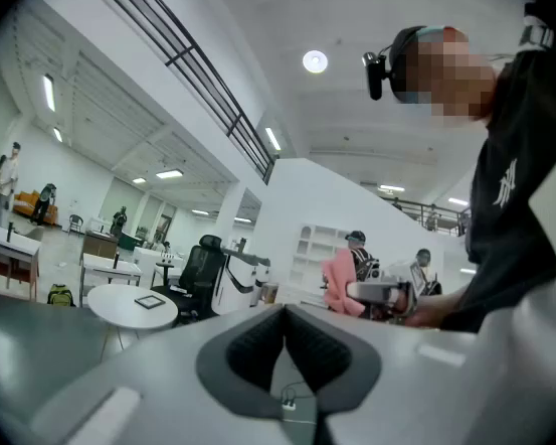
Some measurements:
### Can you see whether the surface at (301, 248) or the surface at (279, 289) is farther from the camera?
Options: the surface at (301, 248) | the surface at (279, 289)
the surface at (301, 248)

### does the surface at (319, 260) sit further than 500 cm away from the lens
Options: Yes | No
No

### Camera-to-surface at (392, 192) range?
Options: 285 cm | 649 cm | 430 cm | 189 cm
649 cm

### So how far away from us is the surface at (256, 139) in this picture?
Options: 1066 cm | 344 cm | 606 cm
344 cm

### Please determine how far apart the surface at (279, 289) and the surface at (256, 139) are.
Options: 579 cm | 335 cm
335 cm

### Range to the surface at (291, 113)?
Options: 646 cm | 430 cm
430 cm

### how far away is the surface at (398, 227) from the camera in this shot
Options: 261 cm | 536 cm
261 cm

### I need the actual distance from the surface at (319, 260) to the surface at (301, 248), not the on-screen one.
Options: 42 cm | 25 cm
42 cm

